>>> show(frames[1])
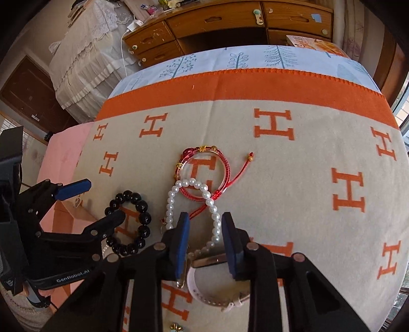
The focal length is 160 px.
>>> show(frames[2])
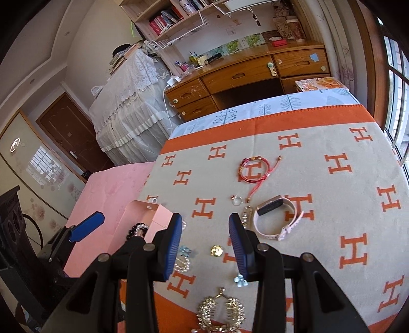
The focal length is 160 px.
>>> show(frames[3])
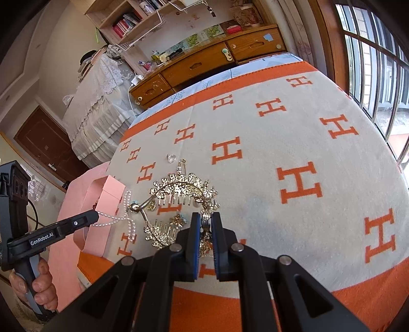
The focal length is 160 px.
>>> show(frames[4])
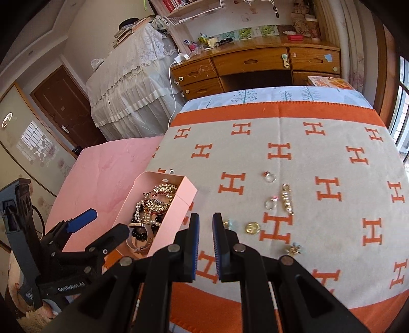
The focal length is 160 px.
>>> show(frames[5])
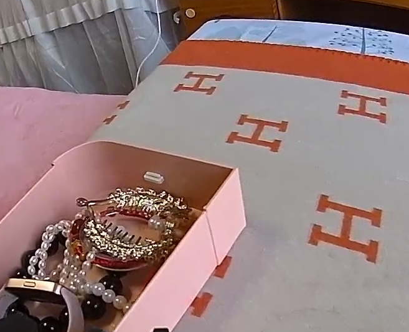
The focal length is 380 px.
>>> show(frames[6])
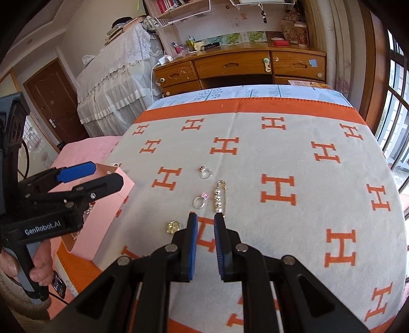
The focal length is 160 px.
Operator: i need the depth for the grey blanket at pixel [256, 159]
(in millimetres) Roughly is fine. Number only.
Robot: 226
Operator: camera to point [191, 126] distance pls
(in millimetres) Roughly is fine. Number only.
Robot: 334
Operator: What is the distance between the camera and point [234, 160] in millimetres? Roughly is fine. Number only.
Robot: 237
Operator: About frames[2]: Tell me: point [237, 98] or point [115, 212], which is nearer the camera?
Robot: point [115, 212]
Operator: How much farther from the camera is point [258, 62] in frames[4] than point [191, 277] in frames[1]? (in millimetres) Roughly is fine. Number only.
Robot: 601
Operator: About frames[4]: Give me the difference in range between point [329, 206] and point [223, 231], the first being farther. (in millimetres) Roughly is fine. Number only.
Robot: 86
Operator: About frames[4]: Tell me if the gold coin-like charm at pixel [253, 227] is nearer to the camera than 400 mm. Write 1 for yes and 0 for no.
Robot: 1
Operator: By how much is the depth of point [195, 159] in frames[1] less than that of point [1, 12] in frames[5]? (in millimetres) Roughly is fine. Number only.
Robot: 1205
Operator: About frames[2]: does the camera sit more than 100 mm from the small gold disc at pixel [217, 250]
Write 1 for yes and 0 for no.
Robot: 1
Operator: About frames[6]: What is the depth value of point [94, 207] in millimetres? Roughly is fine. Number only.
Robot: 198
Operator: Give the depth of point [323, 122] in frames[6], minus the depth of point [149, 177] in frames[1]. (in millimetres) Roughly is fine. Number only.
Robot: 38
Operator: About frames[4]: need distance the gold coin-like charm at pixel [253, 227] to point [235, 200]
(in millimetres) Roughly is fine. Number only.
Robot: 59
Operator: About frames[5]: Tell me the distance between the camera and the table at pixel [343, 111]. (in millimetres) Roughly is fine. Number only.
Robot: 331
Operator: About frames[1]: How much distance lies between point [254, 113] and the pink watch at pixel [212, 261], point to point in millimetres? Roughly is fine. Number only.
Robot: 167
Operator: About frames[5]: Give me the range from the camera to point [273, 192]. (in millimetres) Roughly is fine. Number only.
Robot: 268
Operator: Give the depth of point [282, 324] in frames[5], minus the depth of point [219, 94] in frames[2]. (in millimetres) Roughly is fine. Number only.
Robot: -834
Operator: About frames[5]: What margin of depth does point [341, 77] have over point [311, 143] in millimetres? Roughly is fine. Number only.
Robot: 74
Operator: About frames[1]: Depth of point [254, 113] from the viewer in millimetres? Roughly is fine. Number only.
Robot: 173
